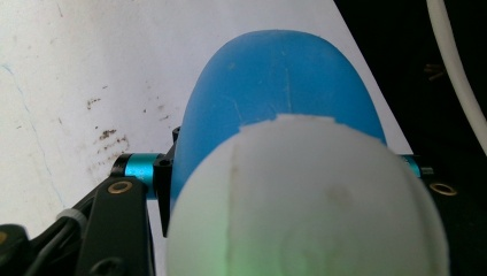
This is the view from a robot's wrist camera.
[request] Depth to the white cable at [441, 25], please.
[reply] 10.0 in.
